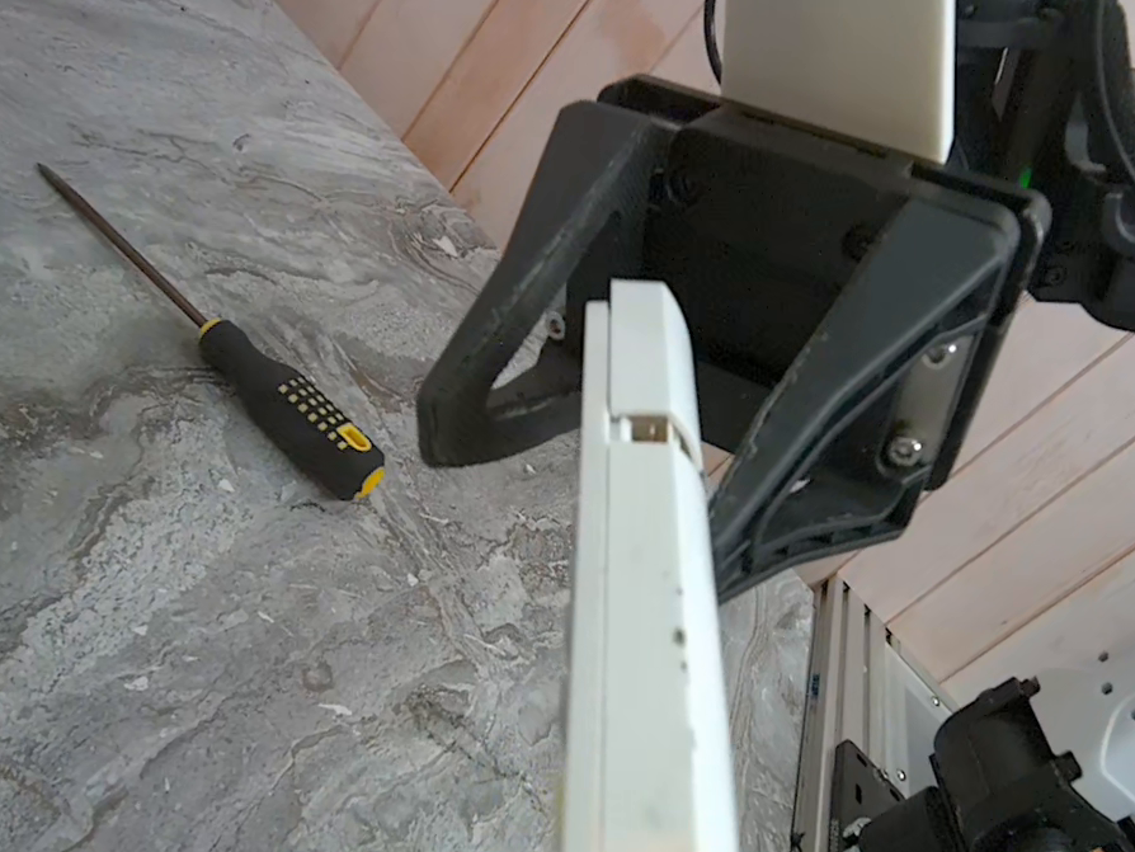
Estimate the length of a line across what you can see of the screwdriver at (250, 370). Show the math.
True span ≈ 19.8 cm
Opposite edges: (44, 164), (371, 491)
Apparent span = √((371 − 44)² + (491 − 164)²) = 462 px
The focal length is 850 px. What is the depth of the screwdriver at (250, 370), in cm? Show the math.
Depth = focal length × true span / apparent span = 850 × 19.8 / 462 = 36.4 cm
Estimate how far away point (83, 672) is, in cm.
26.4
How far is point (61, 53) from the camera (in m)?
0.43
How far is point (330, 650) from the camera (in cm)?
33.5
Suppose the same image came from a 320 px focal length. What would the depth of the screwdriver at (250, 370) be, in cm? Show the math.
Depth = focal length × true span / apparent span = 320 × 19.8 / 462 = 13.7 cm
